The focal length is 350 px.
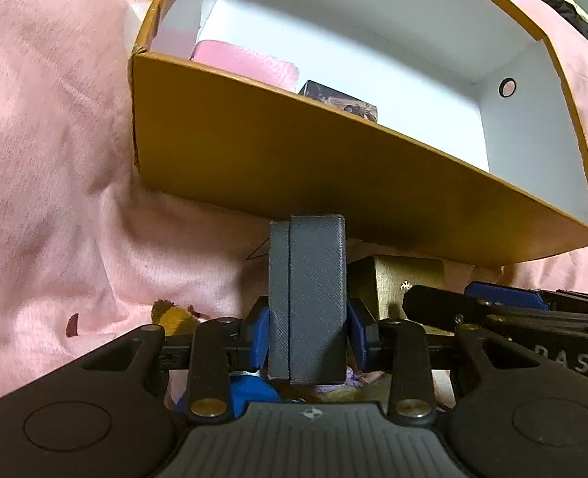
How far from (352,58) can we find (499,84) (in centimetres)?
17.2

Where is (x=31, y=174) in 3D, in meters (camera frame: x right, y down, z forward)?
(-0.100, -0.023, 0.102)

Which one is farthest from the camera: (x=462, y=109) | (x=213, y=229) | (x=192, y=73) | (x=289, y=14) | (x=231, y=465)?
(x=462, y=109)

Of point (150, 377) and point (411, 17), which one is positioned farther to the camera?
point (411, 17)

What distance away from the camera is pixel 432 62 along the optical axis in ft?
1.030

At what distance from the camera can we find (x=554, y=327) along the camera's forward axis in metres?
0.093

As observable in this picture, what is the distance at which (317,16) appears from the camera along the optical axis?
26.8 cm

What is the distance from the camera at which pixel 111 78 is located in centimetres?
14.4

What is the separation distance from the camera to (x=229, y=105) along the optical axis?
4.33 inches

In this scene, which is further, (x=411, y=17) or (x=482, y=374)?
(x=411, y=17)

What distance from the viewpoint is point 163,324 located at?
14.4 centimetres

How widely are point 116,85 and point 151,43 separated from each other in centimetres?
6.9

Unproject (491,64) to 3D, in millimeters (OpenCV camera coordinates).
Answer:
(213, -187, 297)

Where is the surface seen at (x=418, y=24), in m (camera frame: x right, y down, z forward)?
(0.118, -0.204, 0.271)

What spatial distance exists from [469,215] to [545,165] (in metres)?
0.150

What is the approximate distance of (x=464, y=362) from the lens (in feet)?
0.258

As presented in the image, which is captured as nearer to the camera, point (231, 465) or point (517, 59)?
point (231, 465)

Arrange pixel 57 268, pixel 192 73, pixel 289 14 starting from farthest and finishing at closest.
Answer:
1. pixel 289 14
2. pixel 57 268
3. pixel 192 73

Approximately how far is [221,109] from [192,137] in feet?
0.081

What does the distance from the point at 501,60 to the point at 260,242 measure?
0.317 m

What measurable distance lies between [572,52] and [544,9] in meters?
0.106

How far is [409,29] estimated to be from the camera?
280 mm

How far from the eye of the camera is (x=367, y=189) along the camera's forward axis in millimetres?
159
